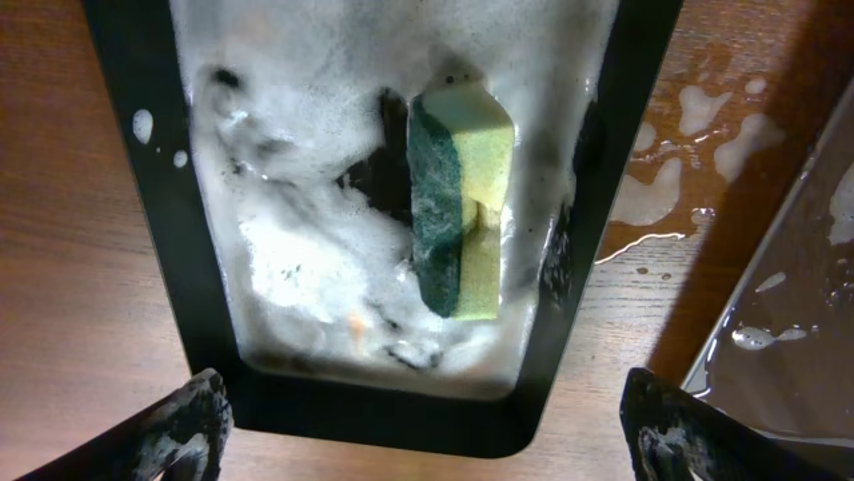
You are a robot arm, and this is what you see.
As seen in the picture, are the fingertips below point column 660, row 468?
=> No.
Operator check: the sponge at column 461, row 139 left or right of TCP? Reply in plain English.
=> With respect to the fingers, the sponge at column 461, row 139 is located on the right.
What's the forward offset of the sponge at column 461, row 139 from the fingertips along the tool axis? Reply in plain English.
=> Along the tool axis, the sponge at column 461, row 139 sits beyond the tool tip by 73 mm.
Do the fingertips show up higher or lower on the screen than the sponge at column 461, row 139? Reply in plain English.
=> In the camera image, the fingertips appear lower than the sponge at column 461, row 139.
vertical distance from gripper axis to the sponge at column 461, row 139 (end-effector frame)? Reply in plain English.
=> In the end effector frame, the vertical misalignment between the approach axis and the sponge at column 461, row 139 is 39 mm up.
